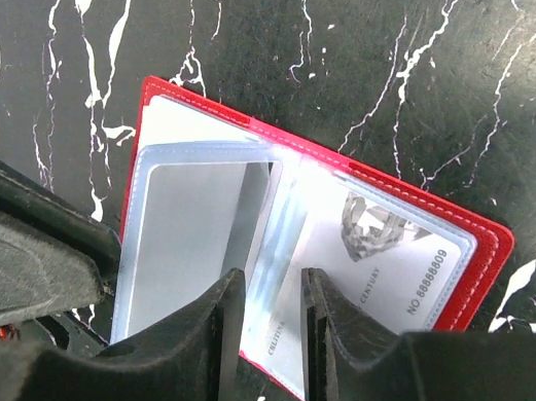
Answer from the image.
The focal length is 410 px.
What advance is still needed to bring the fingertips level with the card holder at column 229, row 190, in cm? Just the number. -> 2.0
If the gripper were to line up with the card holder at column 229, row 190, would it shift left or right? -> left
